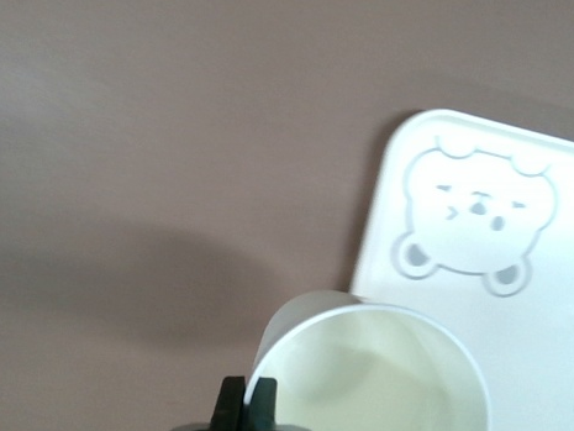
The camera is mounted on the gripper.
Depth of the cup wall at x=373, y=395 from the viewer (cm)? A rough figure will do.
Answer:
Roughly 21 centimetres.
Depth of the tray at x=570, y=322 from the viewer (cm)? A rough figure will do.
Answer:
Roughly 31 centimetres.
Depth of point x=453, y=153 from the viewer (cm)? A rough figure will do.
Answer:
Roughly 29 centimetres.
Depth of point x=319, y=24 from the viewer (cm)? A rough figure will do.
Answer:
Roughly 28 centimetres.
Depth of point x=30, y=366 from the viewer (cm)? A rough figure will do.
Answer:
Roughly 28 centimetres.
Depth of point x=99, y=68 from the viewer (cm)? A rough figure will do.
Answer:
Roughly 27 centimetres.
